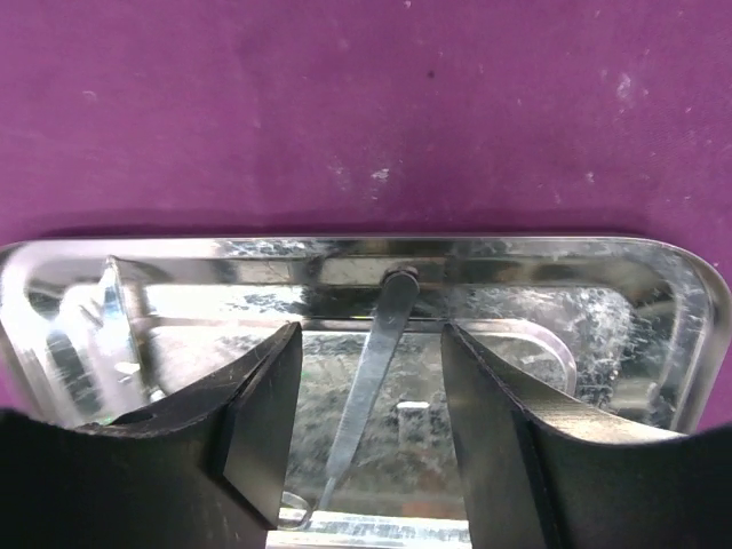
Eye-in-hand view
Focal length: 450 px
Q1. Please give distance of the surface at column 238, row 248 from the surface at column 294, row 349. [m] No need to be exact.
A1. Around 0.04 metres.

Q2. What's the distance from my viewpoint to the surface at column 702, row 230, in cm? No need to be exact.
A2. Roughly 13 centimetres.

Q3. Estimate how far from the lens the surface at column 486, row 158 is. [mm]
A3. Close to 126 millimetres.

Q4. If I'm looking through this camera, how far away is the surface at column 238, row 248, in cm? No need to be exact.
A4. It's roughly 14 centimetres from the lens.

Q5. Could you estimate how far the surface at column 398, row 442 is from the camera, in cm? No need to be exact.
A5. Close to 18 centimetres.

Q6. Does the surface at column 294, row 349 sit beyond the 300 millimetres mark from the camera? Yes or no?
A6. no

